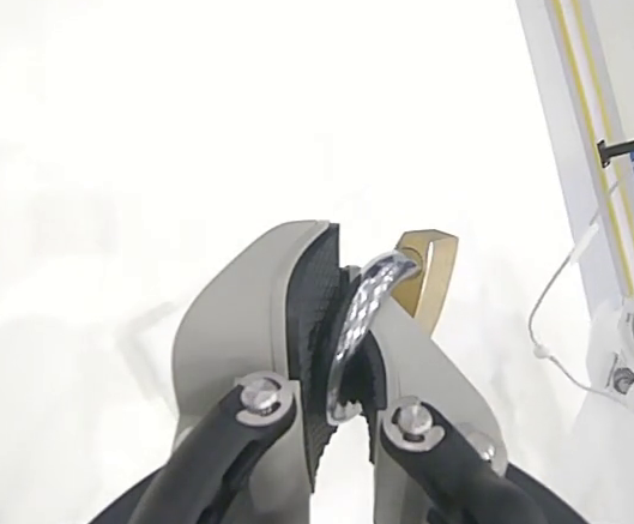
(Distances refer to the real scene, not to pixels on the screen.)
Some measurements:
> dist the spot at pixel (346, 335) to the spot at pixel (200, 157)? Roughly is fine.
About 203 mm apart.
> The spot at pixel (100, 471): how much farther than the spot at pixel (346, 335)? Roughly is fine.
I'd say 125 mm.
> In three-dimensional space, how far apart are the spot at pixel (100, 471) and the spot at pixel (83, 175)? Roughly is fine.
My estimate is 121 mm.
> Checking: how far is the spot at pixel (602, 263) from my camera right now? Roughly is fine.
The camera is 3021 mm from the spot at pixel (602, 263).
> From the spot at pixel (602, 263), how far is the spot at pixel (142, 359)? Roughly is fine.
That's roughly 3211 mm.
